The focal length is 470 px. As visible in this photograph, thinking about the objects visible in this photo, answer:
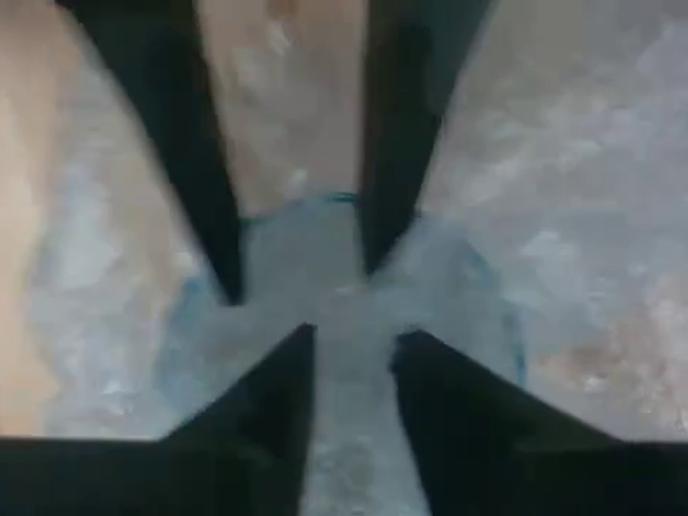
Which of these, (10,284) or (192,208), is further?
(10,284)

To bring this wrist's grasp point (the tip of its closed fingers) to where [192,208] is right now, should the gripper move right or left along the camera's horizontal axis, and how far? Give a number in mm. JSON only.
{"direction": "left", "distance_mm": 30}

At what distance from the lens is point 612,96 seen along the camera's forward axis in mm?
213

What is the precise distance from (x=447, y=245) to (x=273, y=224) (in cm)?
7.8

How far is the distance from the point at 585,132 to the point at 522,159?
30 mm

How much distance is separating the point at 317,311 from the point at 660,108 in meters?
0.175

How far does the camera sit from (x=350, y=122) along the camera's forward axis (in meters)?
0.209

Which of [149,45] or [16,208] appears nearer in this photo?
[149,45]

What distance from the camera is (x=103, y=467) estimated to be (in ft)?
0.108

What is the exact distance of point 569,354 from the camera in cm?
20.7

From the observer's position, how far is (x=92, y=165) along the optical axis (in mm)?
206

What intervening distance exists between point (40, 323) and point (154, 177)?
0.279 ft

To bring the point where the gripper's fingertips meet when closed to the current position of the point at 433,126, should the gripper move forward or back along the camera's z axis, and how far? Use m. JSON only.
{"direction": "back", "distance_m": 0.028}

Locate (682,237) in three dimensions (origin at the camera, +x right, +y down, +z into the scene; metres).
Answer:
(0.146, -0.009, 0.211)

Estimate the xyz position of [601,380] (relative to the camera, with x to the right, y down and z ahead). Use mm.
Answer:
(110, 53, 207)

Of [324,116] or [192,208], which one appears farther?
[324,116]

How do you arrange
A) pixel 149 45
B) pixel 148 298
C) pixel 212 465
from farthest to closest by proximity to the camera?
pixel 148 298 → pixel 149 45 → pixel 212 465

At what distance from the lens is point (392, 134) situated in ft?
0.269

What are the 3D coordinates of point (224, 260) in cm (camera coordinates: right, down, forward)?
(-2.4, 0.0, 9.0)

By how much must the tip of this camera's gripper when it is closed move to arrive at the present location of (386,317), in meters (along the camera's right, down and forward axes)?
(0.016, 0.007, 0.095)

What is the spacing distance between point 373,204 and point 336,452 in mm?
148

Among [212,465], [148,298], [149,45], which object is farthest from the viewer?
[148,298]

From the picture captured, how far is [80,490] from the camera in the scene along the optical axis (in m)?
0.033

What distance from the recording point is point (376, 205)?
0.087 m

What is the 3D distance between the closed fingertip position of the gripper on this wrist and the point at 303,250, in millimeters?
101

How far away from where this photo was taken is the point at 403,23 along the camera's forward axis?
0.249 feet

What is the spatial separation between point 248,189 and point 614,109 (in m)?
0.166
